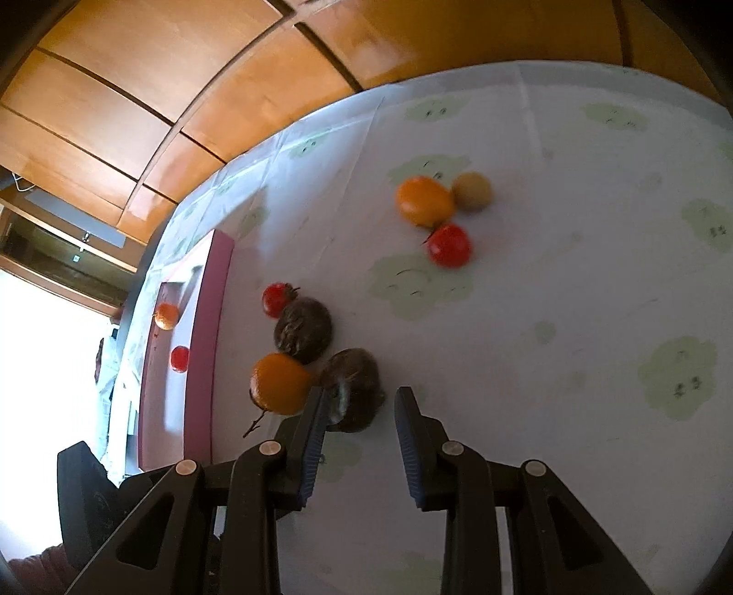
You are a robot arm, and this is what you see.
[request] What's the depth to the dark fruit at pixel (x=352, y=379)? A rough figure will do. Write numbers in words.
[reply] Thirteen centimetres
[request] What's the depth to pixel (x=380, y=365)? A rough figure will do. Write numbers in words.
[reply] Sixteen centimetres
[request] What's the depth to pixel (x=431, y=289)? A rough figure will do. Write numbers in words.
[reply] Sixteen centimetres
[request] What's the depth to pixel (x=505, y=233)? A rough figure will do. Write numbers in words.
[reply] Fifteen centimetres
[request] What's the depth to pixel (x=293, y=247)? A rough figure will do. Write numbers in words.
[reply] Twenty-four centimetres
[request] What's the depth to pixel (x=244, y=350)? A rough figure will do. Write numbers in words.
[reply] Twenty-three centimetres
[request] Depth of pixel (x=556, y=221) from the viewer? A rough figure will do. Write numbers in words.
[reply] Thirteen centimetres
